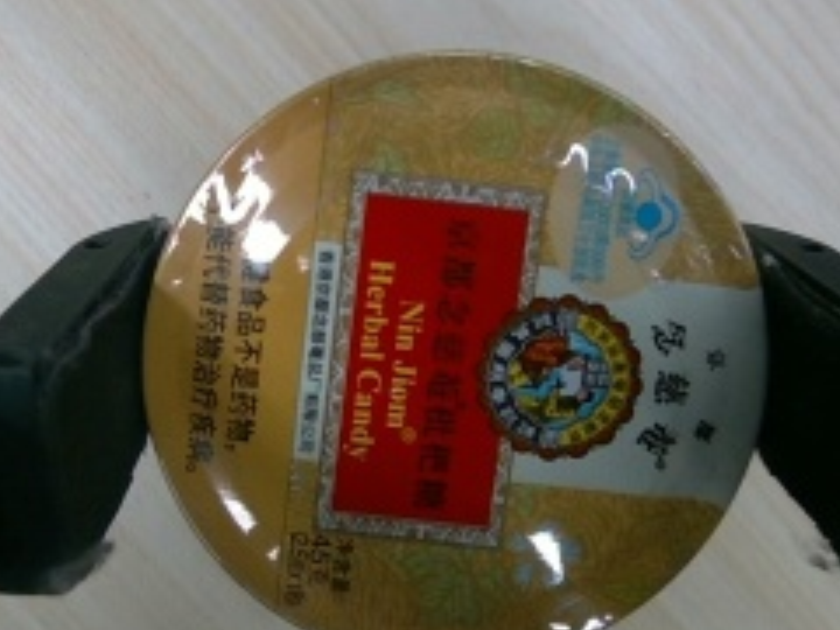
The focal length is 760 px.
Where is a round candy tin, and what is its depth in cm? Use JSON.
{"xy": [456, 320], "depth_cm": 6.9}
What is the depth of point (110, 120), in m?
0.177
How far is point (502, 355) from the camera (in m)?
0.070
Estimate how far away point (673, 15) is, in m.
0.188
